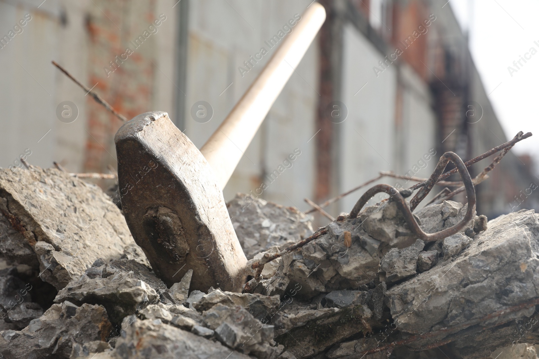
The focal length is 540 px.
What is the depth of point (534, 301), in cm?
63.2
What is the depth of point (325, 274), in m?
0.696
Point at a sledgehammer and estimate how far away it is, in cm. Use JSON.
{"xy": [198, 177], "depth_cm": 72.5}
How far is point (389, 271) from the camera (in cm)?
70.4
